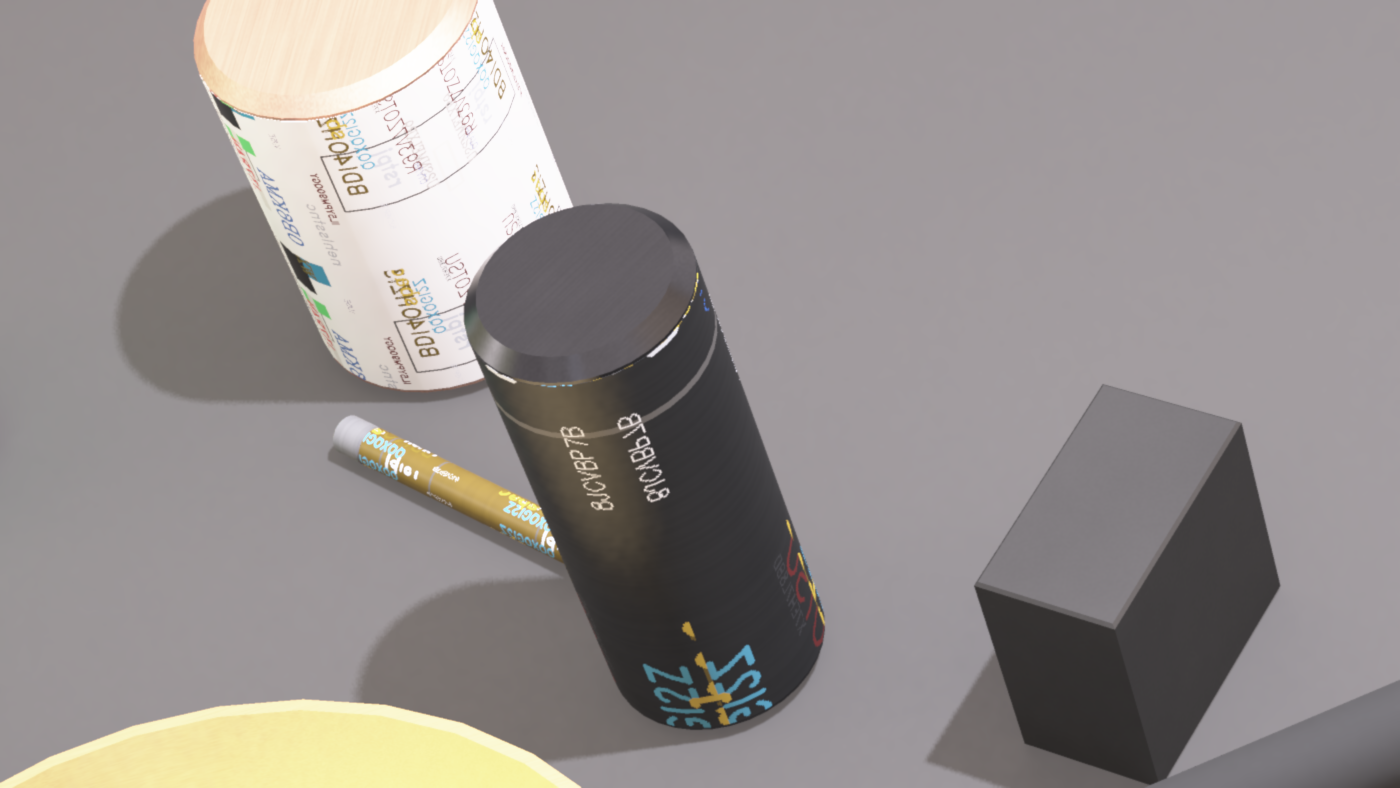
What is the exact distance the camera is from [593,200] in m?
1.155

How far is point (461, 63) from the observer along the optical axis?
3.454ft

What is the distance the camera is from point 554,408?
0.937 meters

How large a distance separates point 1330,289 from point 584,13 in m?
0.246

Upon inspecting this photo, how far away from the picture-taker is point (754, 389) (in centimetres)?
109.5

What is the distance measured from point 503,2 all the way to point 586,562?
0.279 m

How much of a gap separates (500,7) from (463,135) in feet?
0.522

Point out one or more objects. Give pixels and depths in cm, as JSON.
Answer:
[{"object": "box", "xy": [1130, 584], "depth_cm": 94.4}, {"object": "can", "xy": [382, 164], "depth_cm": 105.6}]

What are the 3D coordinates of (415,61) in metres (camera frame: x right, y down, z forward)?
(-0.069, -0.080, 1.044)

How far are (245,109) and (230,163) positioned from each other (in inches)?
5.95

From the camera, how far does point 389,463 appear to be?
1097 millimetres

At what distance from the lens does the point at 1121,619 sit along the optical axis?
940mm

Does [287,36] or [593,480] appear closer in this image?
[593,480]

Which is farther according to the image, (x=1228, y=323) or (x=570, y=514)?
(x=1228, y=323)

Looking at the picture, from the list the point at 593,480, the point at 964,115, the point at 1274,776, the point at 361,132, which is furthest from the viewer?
the point at 964,115

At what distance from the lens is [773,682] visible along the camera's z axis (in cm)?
101.5

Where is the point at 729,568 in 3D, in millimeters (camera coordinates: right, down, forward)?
(7, 40, 984)

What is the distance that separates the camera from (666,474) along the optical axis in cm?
95.5
